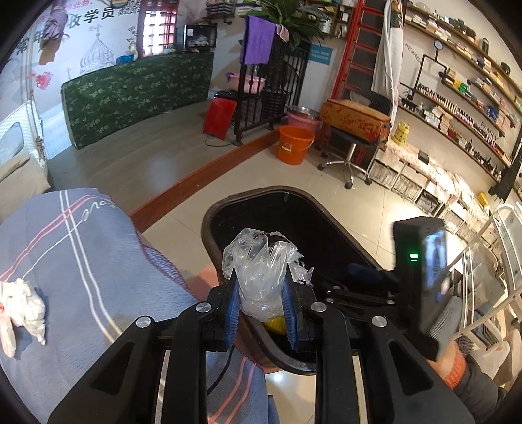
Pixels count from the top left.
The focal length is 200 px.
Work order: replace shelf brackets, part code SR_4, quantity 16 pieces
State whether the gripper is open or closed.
Closed, on a plastic bag

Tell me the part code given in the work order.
SR_4

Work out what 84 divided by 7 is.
12

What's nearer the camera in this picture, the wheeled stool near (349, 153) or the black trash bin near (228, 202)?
the black trash bin

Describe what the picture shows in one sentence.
A gripper holds a crumpled clear plastic bag over a black bin beside a bed, in a room with a wheeled seat, an orange bucket and shelves of small items on the right.

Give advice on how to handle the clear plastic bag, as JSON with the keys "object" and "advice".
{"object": "clear plastic bag", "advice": "Pinch it gently but firmly, lift it slowly and keep it clear of anything it could snag on."}

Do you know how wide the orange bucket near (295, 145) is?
0.8 feet

